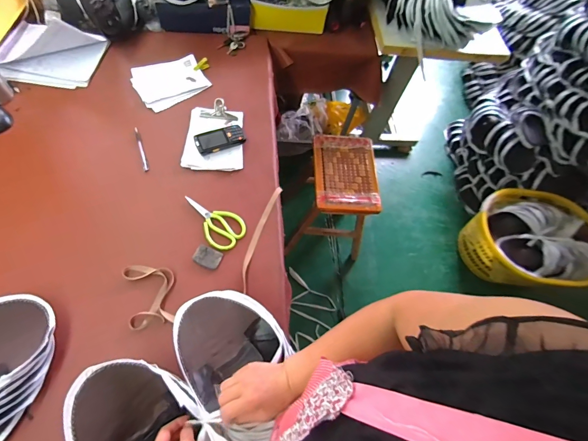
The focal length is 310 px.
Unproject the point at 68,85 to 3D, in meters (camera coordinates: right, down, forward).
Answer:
(-0.724, -0.433, 0.981)

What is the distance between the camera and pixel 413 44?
123.7 centimetres

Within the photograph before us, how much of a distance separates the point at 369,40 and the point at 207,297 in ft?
4.084

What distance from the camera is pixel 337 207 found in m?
1.133

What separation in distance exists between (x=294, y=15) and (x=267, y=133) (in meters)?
0.568

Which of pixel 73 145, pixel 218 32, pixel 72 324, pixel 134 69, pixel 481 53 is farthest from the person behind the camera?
pixel 481 53

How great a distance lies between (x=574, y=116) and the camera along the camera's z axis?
1.544 m

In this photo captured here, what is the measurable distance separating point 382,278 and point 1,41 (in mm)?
1801

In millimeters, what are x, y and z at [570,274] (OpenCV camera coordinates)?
(1359, 268, 1579)

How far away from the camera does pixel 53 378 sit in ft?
2.101

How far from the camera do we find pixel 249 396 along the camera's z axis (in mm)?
485

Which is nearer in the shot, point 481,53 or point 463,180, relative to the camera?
point 481,53

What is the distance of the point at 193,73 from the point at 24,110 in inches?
20.38

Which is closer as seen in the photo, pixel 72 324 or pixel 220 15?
pixel 72 324

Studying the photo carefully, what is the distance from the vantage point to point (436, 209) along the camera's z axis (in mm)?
1907

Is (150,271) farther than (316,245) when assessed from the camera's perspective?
No

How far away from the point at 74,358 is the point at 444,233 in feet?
5.887

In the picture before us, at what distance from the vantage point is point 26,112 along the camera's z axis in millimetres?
923

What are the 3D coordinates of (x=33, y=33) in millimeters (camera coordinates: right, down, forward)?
(-890, -639, 1038)

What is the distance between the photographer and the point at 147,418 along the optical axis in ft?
1.841

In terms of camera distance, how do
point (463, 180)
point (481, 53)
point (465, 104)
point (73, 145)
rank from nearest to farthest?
point (73, 145), point (481, 53), point (463, 180), point (465, 104)

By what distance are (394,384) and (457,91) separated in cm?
263.5

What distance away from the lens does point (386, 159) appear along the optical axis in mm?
1965
